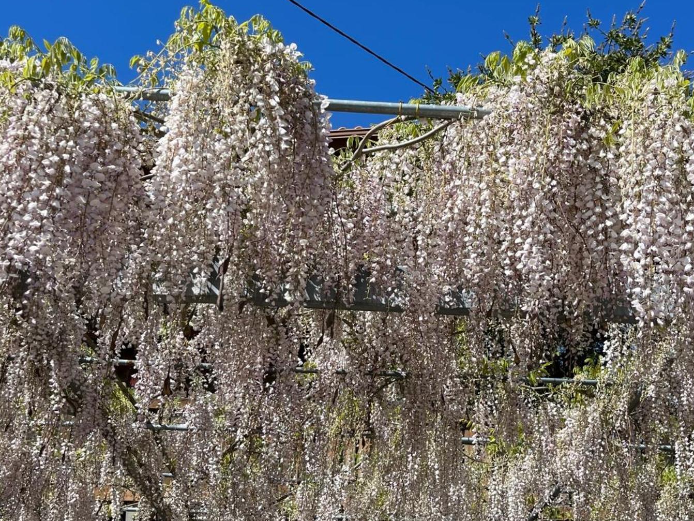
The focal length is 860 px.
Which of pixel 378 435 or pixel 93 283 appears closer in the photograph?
pixel 93 283

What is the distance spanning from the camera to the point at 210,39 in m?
2.79

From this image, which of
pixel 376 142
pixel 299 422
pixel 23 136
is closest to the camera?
pixel 23 136

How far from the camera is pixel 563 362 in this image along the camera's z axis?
22.7ft

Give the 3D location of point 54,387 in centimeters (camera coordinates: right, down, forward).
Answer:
(-151, 66, 450)

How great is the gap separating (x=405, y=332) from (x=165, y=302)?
4.70 feet

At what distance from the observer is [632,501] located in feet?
22.3

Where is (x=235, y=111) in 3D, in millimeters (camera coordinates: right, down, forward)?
(-348, -465, 2719)

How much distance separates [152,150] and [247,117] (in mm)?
451

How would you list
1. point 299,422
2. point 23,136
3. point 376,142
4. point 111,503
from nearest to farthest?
1. point 23,136
2. point 376,142
3. point 299,422
4. point 111,503

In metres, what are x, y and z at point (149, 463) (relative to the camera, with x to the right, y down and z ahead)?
(-1.39, 1.43, 6.08)

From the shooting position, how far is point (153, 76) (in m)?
2.96

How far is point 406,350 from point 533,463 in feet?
8.64

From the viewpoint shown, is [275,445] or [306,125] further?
[275,445]

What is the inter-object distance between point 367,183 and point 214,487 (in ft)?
11.9

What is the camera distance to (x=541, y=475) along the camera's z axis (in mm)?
6627

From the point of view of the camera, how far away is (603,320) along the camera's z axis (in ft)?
11.2

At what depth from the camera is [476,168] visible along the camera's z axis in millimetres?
3060

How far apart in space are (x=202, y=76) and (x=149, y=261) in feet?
2.48

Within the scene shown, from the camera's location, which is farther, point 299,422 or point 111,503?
point 111,503

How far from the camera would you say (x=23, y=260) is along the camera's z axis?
8.75 feet

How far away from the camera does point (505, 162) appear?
117 inches

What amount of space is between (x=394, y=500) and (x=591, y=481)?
60.8 inches
